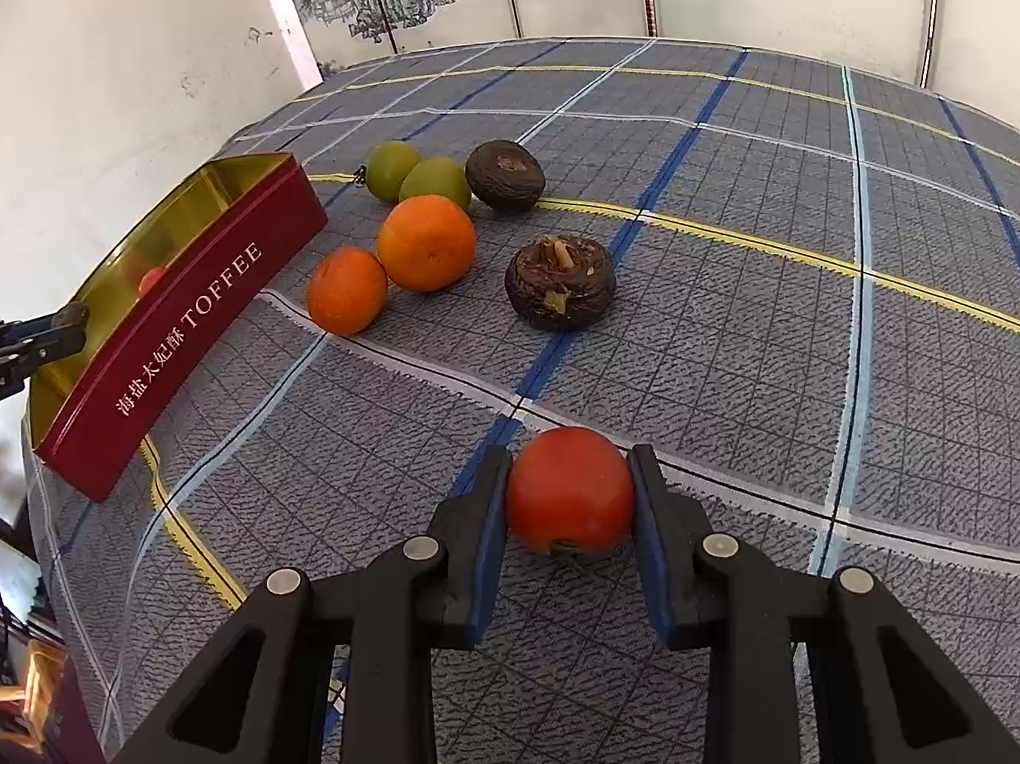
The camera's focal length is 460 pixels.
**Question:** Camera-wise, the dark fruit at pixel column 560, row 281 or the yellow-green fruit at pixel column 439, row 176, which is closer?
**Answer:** dark fruit

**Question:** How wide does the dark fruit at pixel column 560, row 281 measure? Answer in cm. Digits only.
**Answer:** 3.9

